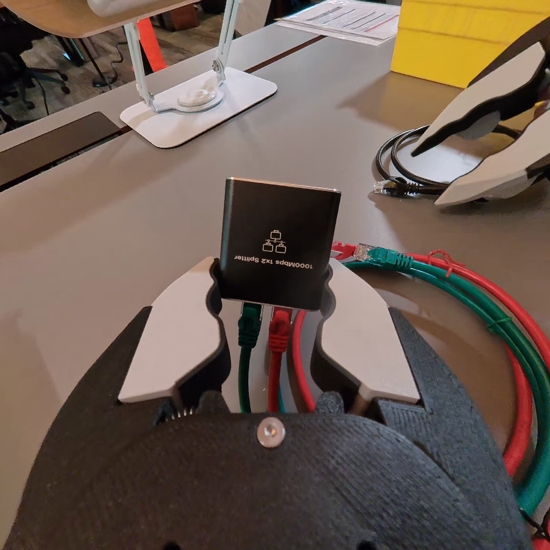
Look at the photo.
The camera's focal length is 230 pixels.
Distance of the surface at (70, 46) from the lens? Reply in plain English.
The surface at (70, 46) is at a depth of 268.3 centimeters.

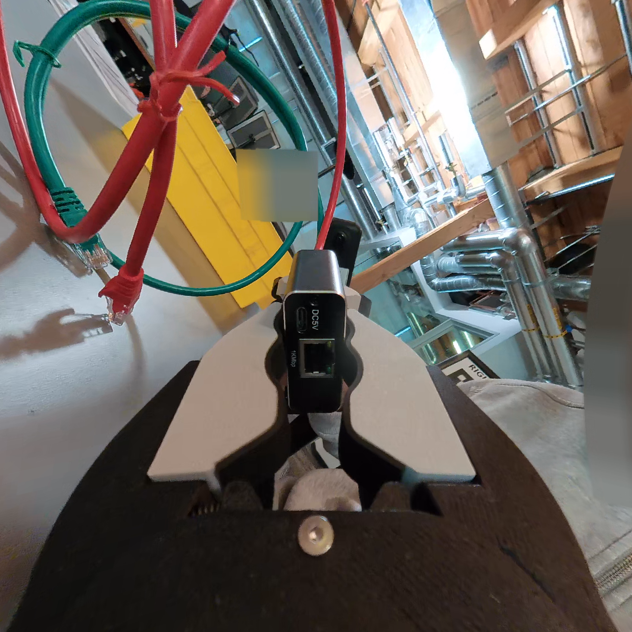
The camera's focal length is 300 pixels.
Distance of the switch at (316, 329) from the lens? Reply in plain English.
The switch at (316, 329) is at a depth of 10.6 centimeters.

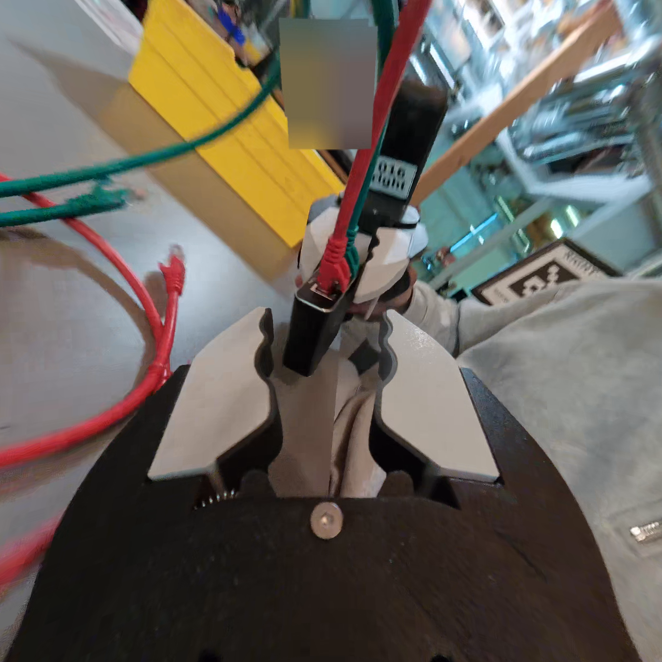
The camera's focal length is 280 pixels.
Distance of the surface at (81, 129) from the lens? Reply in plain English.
The surface at (81, 129) is at a depth of 21.5 centimeters.

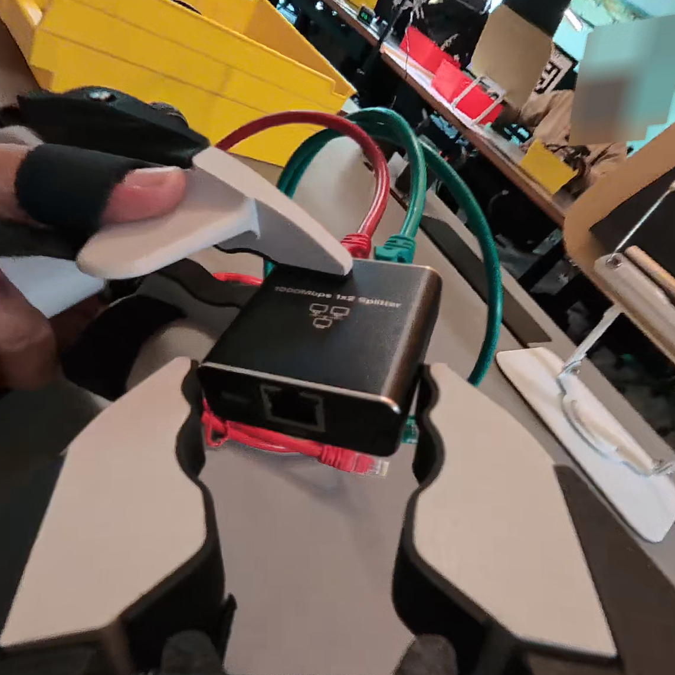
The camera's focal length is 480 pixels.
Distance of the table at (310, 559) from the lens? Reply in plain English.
The table at (310, 559) is at a depth of 21.9 centimeters.

